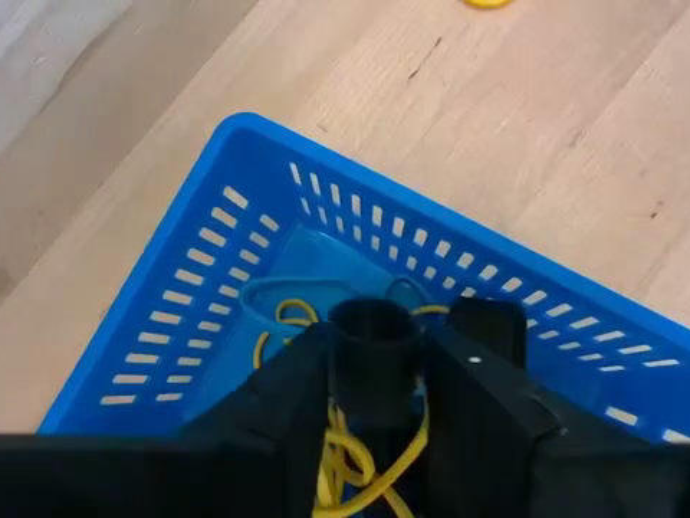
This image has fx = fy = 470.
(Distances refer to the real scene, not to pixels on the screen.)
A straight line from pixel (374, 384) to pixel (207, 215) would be 0.071 m long.
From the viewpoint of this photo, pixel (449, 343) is 0.094 m away.
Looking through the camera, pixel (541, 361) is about 0.159 m away.
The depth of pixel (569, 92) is 0.178 m.
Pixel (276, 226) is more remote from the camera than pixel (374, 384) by 0.074 m.
